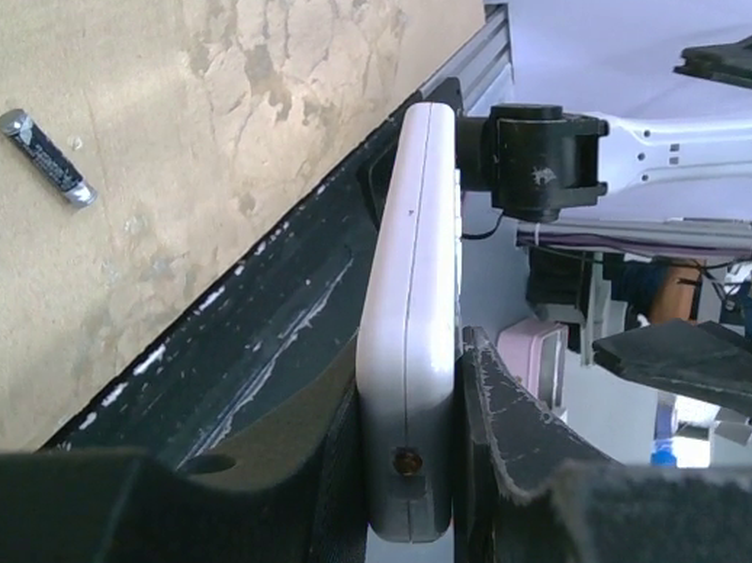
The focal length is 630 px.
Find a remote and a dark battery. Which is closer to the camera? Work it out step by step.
Remote: at (414, 312), depth ≈ 10.8 cm
Dark battery: at (45, 158), depth ≈ 22.4 cm
Comparison: 10.8 < 22.4
Closer to the camera: remote
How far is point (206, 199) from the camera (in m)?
0.315
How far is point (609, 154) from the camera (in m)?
0.477
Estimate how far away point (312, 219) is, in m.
0.401
